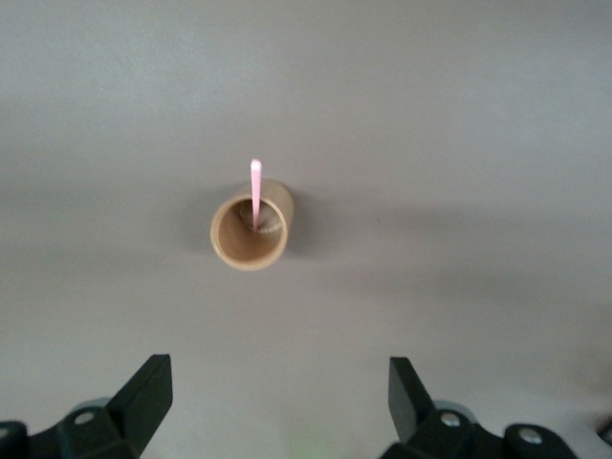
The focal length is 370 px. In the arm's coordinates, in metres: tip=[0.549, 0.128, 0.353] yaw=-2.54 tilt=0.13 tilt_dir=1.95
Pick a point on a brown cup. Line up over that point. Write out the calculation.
Brown cup: pixel (250, 251)
Where the gripper would land: (305, 210)
Error right in the image ≈ -0.066 m
Error up in the image ≈ -0.035 m
Image right, in the arm's axes = (cos(yaw), sin(yaw)) = (cos(-2.54), sin(-2.54)) = (-0.824, -0.566)
Image up, in the arm's axes = (-sin(yaw), cos(yaw)) = (0.566, -0.824)
Move = error right * image right + error up * image up = -0.066 * (-0.824, -0.566) + (-0.035) * (0.566, -0.824) = (0.035, 0.066) m
Target = tip + move = (0.549, 0.128) + (0.035, 0.066) = (0.584, 0.194) m
Distance to move = sqrt(0.035^2 + 0.066^2) = 0.075 m
Lined up to begin with (within 0.02 m)? 0.075 >= 0.02, so no
